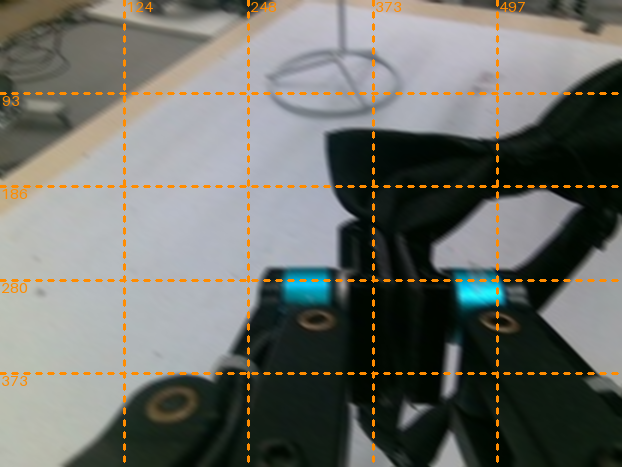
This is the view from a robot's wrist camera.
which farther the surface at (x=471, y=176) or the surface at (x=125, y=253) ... The surface at (x=125, y=253).
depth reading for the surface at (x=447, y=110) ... 391 millimeters.
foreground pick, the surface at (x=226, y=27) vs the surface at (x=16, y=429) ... The surface at (x=16, y=429).
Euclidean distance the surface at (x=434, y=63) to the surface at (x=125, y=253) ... 366 millimeters.
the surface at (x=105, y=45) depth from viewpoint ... 2156 millimeters.
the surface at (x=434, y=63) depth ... 455 millimeters.
